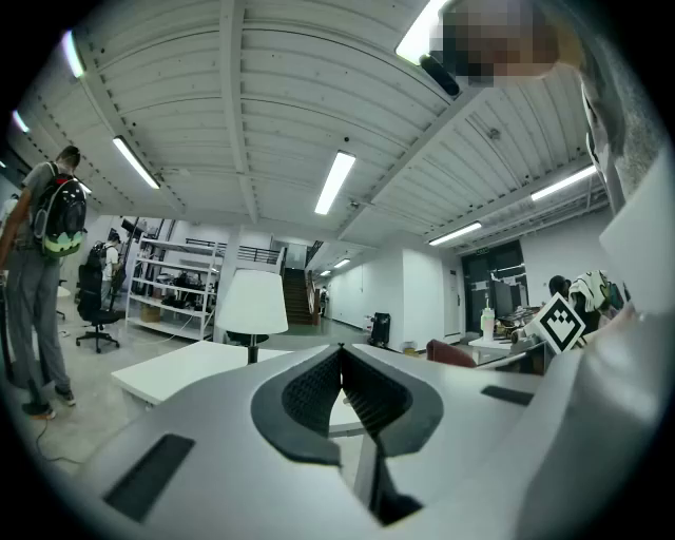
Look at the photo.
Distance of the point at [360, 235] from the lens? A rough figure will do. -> 13 ft
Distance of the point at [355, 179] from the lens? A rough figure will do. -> 7 ft
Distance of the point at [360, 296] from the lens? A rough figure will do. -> 16 ft
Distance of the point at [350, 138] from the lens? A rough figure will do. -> 5 ft
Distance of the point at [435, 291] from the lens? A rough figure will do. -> 11 ft
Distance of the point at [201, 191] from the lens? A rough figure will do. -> 8 ft
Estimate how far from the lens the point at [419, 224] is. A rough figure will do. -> 11 ft
